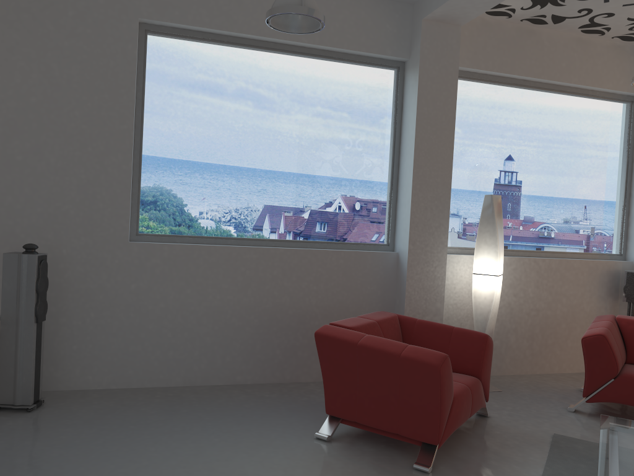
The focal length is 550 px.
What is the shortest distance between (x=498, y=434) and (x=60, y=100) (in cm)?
413

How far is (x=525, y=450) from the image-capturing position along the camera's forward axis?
3682mm

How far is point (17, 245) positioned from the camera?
4226mm

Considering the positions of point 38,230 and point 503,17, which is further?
point 503,17

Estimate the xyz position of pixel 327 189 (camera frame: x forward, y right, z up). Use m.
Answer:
(5.07, 0.10, 0.45)

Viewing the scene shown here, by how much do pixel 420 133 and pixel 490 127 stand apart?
101 cm

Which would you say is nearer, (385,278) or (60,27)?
(60,27)

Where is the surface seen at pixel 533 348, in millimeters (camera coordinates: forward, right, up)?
(5649, 2226, -1131)

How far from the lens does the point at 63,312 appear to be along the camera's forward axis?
4347mm

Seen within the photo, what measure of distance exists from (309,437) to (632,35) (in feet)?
16.6

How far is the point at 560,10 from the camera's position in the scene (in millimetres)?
5027

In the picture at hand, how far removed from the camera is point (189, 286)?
4.62 meters

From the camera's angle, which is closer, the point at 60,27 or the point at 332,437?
the point at 332,437

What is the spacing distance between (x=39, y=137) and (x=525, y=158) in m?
4.53

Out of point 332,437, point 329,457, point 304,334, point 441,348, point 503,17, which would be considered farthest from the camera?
point 503,17

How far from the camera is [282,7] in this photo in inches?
131

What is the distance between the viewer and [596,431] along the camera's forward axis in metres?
4.12

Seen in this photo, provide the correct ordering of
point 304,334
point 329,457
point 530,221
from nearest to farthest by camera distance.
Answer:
point 329,457
point 304,334
point 530,221

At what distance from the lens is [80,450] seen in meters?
3.30

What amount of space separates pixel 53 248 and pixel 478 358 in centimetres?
336

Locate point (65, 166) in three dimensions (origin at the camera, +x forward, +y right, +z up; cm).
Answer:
(430, -197, 56)

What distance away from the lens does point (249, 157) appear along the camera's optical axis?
4.84 meters

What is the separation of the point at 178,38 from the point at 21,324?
2575 mm
